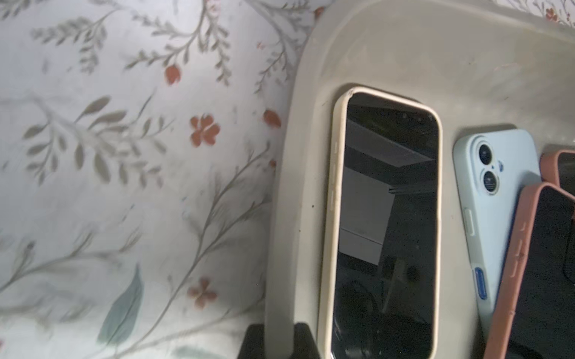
Tell me the distance from the camera to the point at (x=421, y=314). Roughly is fine. Roughly 14 cm.
whats closer to the camera the point at (x=167, y=310) or the point at (x=245, y=1) The point at (x=167, y=310).
distance from camera to the point at (x=319, y=241)? Roughly is fine. Roughly 14 cm.
Quick one: depth of the point at (x=560, y=219)? Roughly is fine. Roughly 17 cm.
If I drew a straight line from the point at (x=560, y=219) to the point at (x=335, y=266), how long would it be? Roughly is fine. Roughly 15 cm.
How far does the point at (x=48, y=166) lie from the point of view of this shot? Roughly is fine. Roughly 11 cm.
